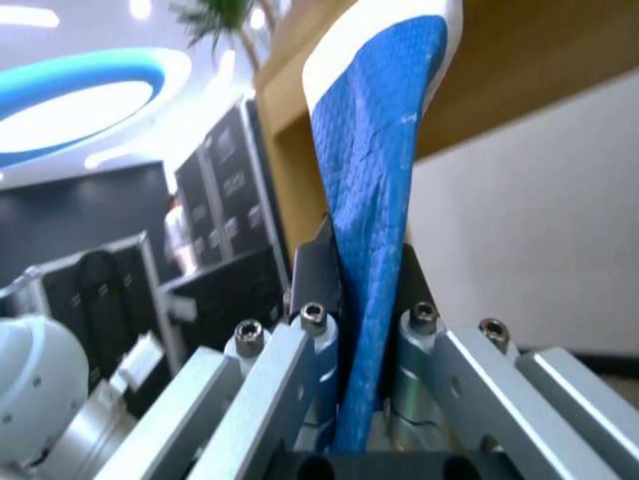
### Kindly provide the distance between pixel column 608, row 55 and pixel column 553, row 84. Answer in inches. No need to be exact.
2 in

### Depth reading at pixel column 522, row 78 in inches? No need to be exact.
17 in

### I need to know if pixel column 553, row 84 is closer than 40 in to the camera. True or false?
True

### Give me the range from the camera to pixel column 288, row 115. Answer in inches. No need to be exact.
20 in

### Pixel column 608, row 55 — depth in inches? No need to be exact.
15 in

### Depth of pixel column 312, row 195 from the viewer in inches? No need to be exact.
22 in

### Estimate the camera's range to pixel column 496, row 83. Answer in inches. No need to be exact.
18 in

